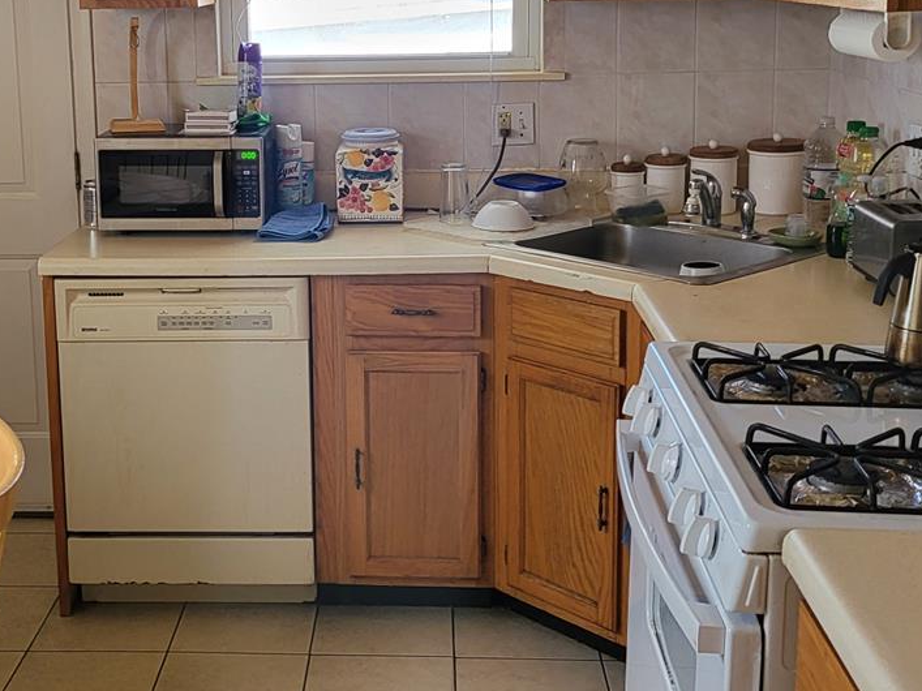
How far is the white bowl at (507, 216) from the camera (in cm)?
349.8
